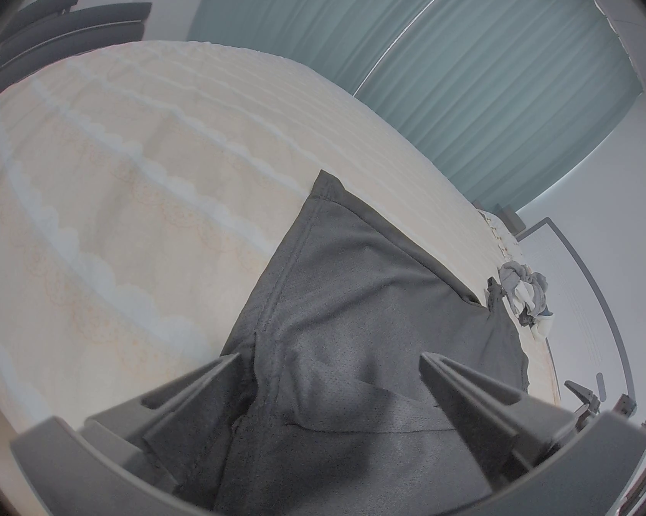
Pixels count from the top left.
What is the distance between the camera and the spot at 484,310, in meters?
That's 0.283 meters.
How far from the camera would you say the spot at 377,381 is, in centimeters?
About 11.8 centimeters.
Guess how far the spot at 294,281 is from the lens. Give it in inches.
5.1 inches.
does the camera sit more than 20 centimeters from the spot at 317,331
nope
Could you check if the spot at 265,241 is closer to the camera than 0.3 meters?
yep
